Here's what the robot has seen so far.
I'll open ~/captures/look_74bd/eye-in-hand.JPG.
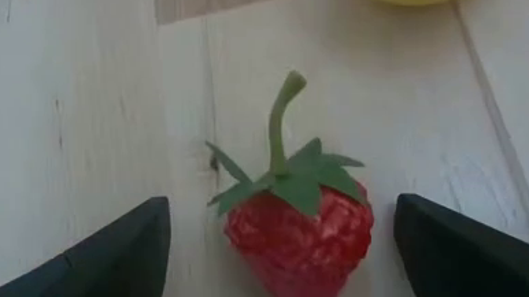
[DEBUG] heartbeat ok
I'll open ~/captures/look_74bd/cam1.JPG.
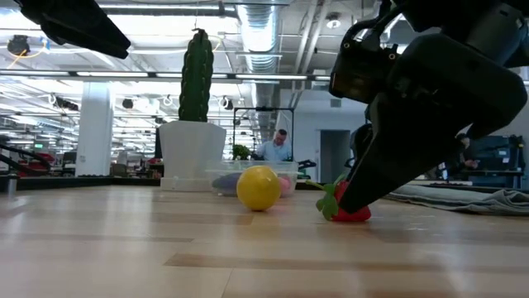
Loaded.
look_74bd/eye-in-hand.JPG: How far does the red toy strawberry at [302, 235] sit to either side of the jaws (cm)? Right 0.2 cm
